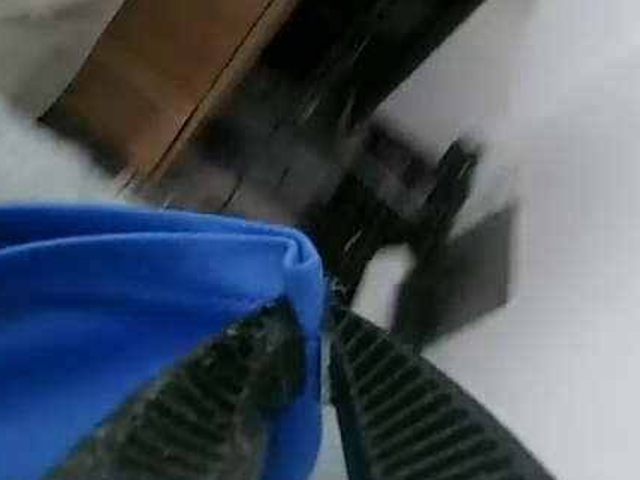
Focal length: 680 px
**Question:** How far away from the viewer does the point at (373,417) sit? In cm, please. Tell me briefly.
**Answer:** The depth of the point at (373,417) is 9.9 cm.

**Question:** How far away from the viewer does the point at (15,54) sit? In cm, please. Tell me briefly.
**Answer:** The depth of the point at (15,54) is 74.7 cm.

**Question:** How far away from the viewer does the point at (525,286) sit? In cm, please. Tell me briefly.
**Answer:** The depth of the point at (525,286) is 91.6 cm.

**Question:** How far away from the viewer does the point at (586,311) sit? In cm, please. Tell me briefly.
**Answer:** The depth of the point at (586,311) is 79.2 cm.

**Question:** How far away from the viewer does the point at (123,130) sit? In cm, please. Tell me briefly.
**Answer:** The depth of the point at (123,130) is 109.5 cm.

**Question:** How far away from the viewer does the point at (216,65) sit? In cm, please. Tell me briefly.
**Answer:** The depth of the point at (216,65) is 100.0 cm.

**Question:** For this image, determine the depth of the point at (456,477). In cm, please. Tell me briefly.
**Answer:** The range from the camera to the point at (456,477) is 8.8 cm.

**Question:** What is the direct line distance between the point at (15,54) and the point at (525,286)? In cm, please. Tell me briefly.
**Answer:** The distance separating the point at (15,54) and the point at (525,286) is roughly 68.5 cm.

